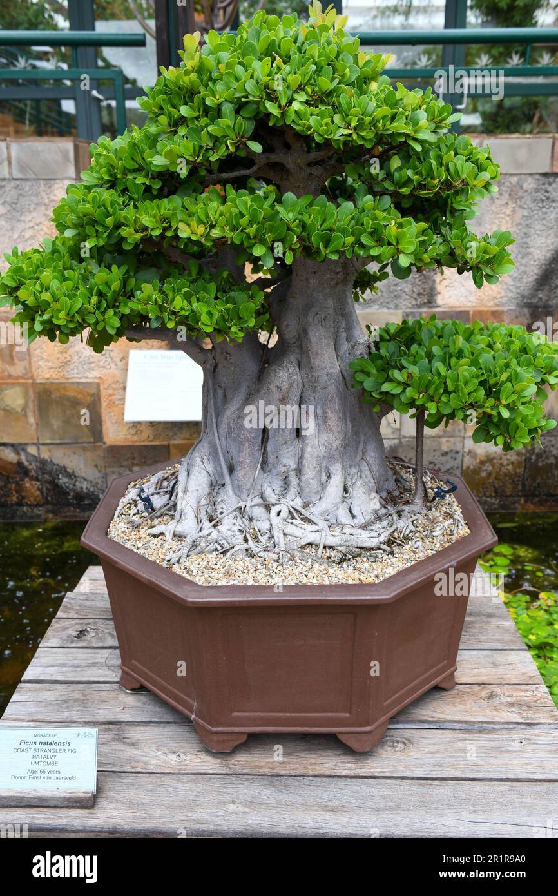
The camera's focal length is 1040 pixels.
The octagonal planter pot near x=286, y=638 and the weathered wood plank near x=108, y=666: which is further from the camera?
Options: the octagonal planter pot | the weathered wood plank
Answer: the weathered wood plank
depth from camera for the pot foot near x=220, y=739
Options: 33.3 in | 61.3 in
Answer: 61.3 in
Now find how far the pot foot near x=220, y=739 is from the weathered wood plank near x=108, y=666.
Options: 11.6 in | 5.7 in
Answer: 11.6 in
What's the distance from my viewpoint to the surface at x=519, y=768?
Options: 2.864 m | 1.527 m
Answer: 1.527 m
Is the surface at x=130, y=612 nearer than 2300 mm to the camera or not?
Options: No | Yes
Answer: Yes
